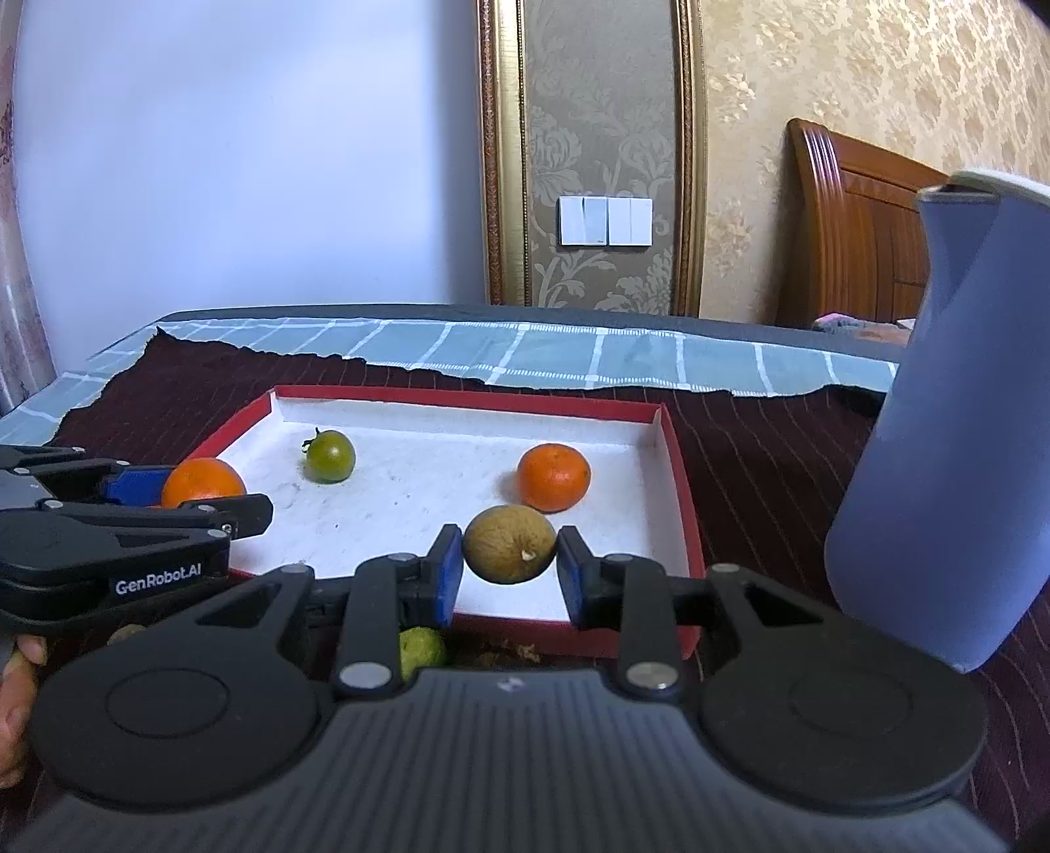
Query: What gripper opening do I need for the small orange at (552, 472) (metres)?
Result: I'd put it at 0.04 m.
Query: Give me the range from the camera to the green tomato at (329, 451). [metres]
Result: Estimated at 0.31 m.
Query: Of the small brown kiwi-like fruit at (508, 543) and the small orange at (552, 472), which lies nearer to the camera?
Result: That would be the small brown kiwi-like fruit.
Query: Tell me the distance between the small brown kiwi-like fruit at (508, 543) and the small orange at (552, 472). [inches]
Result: They're about 6 in apart.
